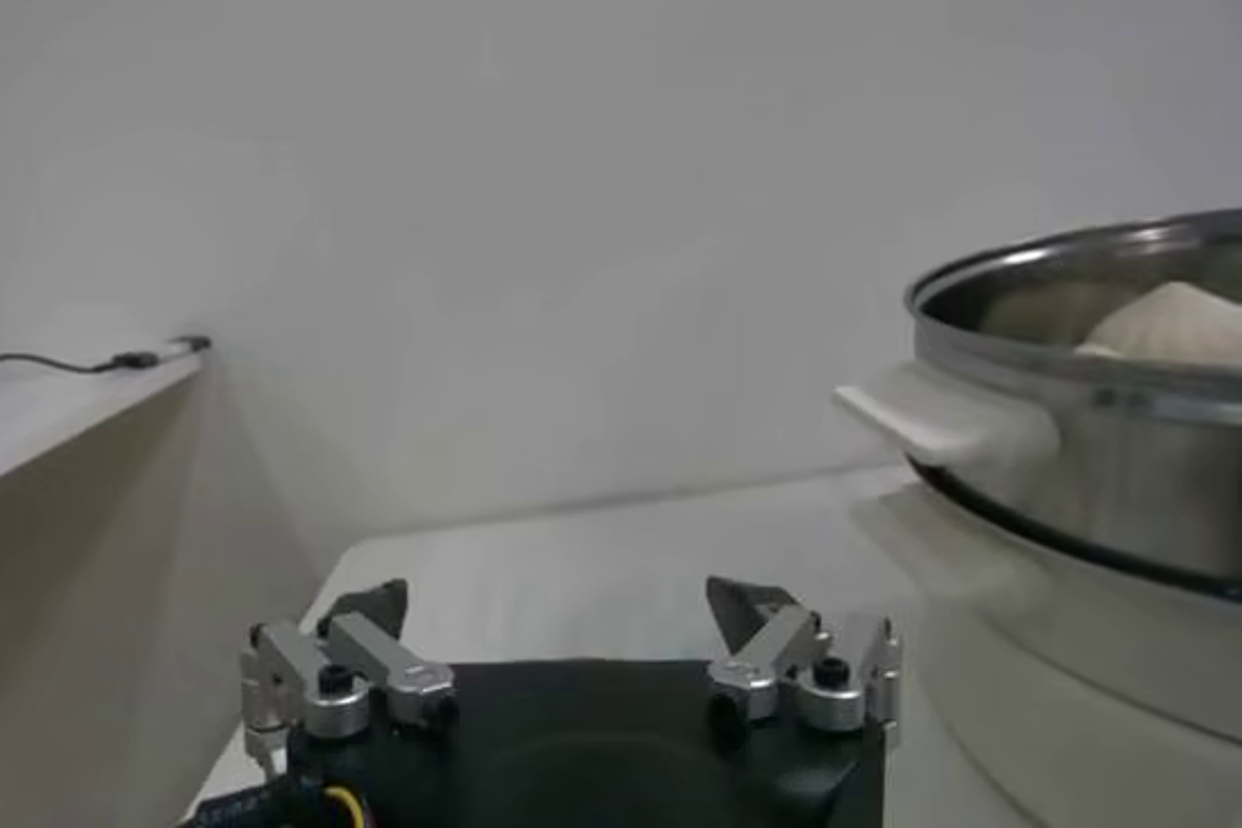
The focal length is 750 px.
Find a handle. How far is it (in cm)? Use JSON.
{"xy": [956, 426], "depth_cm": 26.8}
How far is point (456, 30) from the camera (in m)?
0.60
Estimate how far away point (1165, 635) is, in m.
0.24
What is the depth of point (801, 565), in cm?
54.9
